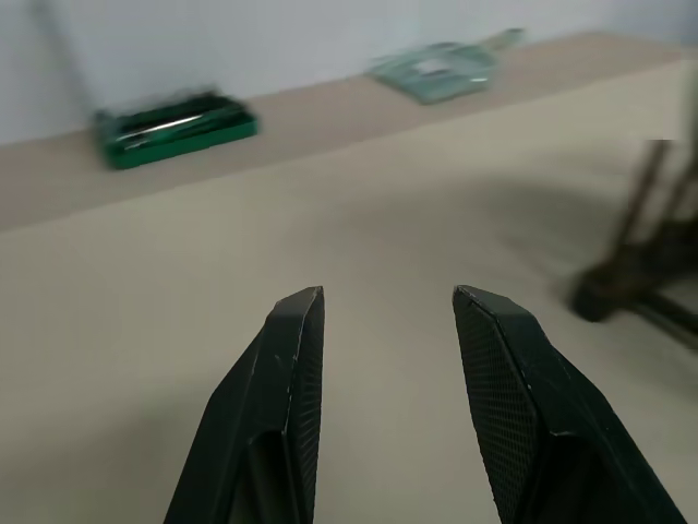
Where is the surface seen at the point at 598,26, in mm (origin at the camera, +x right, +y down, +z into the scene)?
(432, -415, 740)

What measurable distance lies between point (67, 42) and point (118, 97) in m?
0.065

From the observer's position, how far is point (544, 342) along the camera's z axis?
72 millimetres

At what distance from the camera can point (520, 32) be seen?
26.13 inches

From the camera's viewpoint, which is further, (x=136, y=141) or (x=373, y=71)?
(x=373, y=71)

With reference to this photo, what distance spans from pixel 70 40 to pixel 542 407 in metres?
0.520

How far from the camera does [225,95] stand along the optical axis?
50.7 cm

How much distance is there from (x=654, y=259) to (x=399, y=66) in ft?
1.393

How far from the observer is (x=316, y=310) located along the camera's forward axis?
0.092 metres

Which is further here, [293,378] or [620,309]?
[620,309]

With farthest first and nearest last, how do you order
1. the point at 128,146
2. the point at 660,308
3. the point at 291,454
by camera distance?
1. the point at 128,146
2. the point at 660,308
3. the point at 291,454

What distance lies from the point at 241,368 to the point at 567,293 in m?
0.220

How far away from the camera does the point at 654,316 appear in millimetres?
226

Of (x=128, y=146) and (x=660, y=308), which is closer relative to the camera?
(x=660, y=308)

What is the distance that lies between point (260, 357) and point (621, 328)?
21.6cm

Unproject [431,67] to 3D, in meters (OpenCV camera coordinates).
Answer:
(0.103, -0.249, 0.539)

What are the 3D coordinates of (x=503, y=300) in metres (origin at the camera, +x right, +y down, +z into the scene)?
(0.031, 0.007, 0.088)

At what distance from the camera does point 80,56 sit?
0.425m

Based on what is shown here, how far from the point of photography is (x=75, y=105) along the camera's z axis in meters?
0.442

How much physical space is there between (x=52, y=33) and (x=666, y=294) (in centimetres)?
53.7

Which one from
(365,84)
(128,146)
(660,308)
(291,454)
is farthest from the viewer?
(365,84)

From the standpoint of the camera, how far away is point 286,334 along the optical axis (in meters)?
0.075

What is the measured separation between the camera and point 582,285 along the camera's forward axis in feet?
0.728
